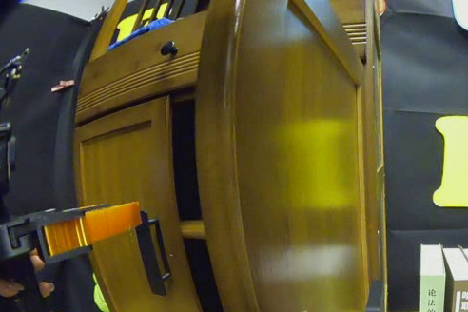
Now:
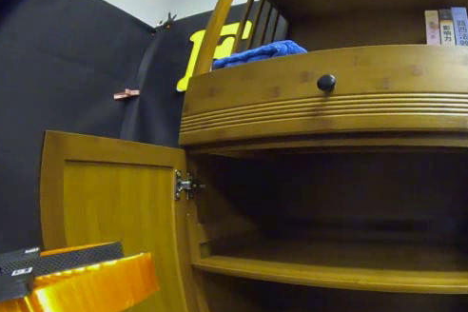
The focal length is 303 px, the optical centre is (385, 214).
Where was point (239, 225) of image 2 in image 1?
hidden
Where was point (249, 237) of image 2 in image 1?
hidden
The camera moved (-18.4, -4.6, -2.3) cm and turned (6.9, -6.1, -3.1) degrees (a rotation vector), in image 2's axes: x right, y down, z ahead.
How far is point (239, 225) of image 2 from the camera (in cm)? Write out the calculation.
Match in image 1: hidden, so can't triangulate
Estimated depth ≈ 62.1 cm
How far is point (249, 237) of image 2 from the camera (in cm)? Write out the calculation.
Match in image 1: hidden, so can't triangulate
Estimated depth ≈ 65.9 cm
